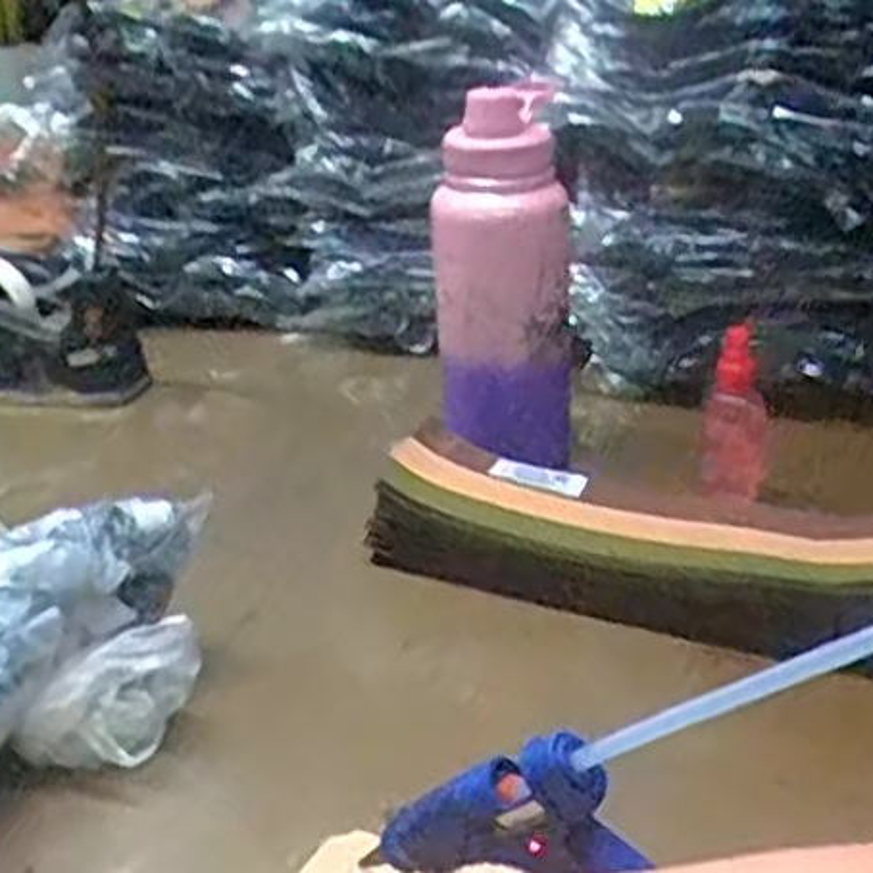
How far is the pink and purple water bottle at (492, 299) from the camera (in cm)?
79.4
